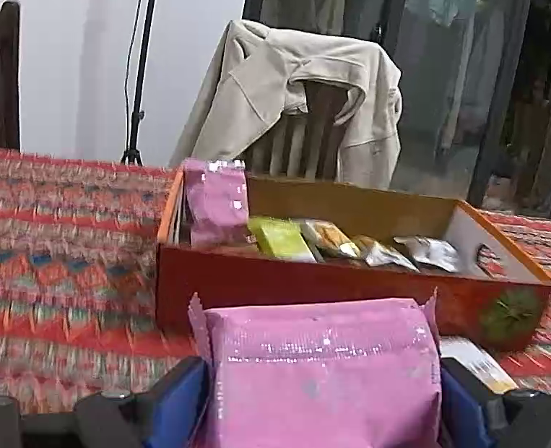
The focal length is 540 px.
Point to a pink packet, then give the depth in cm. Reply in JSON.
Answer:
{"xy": [327, 384], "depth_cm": 13.0}

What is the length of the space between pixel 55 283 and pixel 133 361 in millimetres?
123

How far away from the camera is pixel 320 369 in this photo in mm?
133

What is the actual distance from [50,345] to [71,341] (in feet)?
0.053

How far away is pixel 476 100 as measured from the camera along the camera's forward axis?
232.3 cm

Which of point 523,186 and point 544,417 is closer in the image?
point 544,417

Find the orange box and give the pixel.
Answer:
(356, 293)

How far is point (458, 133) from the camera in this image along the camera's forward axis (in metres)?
2.382

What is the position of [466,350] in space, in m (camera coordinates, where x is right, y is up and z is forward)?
(0.147, -0.098, 0.392)

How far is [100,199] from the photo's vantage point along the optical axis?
2.046 ft

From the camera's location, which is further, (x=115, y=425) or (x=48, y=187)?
(x=48, y=187)

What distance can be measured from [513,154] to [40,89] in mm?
2359

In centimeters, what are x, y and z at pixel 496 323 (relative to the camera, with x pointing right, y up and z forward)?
(18.3, -8.3, 41.8)

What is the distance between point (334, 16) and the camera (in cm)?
213.2

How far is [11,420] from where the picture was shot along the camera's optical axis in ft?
0.275

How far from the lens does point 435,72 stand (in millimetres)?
2283

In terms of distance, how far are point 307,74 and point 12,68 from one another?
29.34 inches

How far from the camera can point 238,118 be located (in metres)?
1.379
